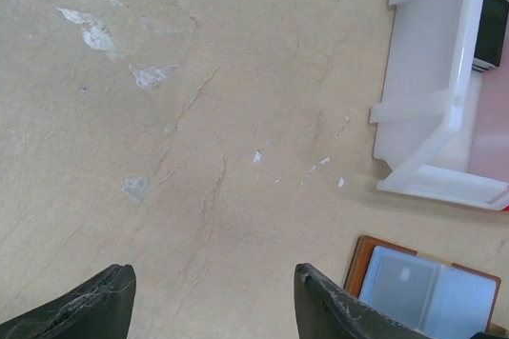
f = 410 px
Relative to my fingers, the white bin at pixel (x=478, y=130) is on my right.
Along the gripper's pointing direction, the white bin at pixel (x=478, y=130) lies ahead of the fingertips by 8 in.
